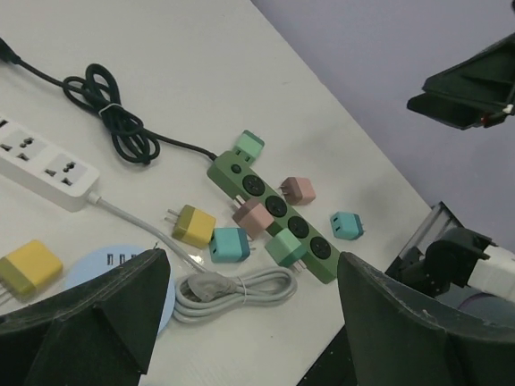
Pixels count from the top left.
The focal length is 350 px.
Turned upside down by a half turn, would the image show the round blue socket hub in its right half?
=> yes
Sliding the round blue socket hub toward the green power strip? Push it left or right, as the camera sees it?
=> right
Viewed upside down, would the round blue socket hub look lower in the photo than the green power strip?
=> no
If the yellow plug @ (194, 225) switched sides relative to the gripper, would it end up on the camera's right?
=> yes
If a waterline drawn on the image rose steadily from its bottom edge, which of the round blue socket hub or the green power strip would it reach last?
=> the green power strip
